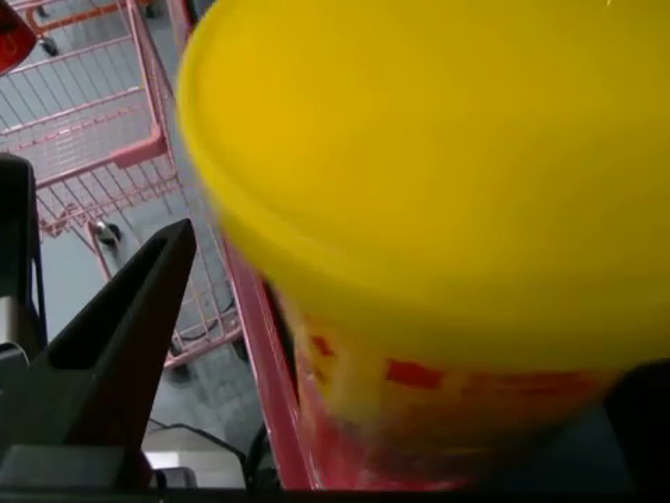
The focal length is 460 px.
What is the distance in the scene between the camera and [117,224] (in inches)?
59.69

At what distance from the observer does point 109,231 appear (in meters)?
1.501

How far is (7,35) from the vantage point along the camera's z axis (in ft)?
1.171

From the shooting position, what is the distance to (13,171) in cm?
52.0

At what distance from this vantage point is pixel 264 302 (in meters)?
0.282

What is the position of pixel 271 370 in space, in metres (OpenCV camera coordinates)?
(-0.036, 0.068, 0.262)

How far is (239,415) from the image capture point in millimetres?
1200

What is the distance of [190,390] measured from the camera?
1.255m

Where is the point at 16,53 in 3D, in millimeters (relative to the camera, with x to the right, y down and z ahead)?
(-254, -157, 364)

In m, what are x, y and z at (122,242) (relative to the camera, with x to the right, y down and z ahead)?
(-0.690, -0.029, 1.491)

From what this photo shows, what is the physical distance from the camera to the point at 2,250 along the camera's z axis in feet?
1.517

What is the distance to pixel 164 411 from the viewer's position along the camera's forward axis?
4.049ft
